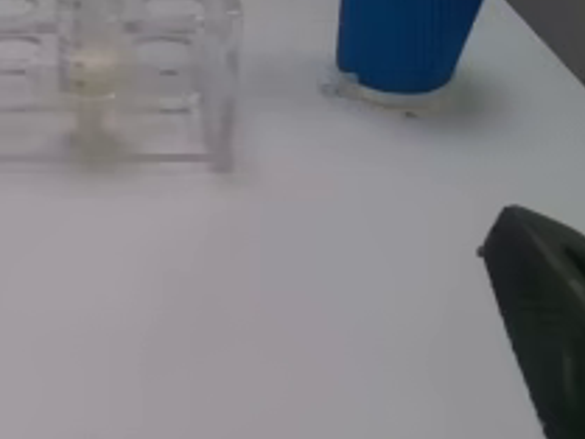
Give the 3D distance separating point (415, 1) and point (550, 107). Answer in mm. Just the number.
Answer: 100
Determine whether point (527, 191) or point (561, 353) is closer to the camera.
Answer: point (561, 353)
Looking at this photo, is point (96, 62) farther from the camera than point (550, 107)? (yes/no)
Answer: no
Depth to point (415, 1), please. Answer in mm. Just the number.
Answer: 450
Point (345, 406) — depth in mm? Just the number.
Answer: 314
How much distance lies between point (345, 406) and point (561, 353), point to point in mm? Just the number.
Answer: 205
